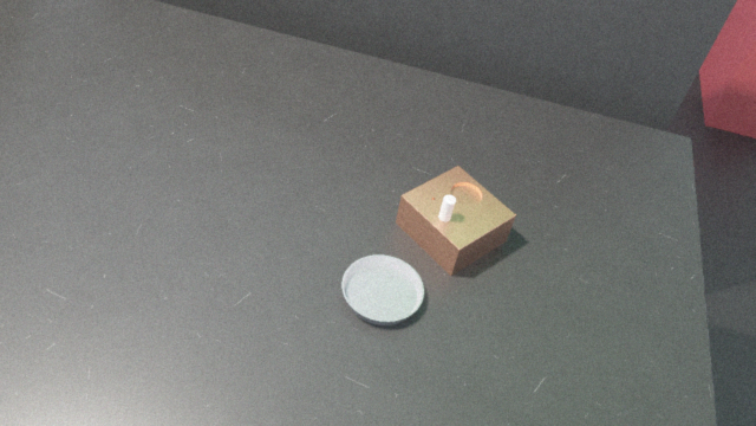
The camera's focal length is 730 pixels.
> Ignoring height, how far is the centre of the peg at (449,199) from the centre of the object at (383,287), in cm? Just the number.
11.5
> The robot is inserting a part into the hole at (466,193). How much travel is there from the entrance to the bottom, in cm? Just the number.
0.6
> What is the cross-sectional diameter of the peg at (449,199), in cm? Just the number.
1.5
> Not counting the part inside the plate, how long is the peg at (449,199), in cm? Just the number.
3.3
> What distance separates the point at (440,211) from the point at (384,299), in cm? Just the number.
13.5
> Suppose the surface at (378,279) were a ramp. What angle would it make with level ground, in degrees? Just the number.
0
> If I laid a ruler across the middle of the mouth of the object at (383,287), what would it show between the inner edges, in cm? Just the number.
9.6
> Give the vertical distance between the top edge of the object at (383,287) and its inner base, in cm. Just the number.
1.3
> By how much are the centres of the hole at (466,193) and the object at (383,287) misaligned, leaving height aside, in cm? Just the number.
17.0
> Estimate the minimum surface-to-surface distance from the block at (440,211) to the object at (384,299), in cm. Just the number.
4.2
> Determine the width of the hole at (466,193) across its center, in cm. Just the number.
4.2
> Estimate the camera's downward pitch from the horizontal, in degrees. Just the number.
46
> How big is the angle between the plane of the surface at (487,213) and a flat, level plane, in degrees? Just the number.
0
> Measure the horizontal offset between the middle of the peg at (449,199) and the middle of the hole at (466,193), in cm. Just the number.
5.5
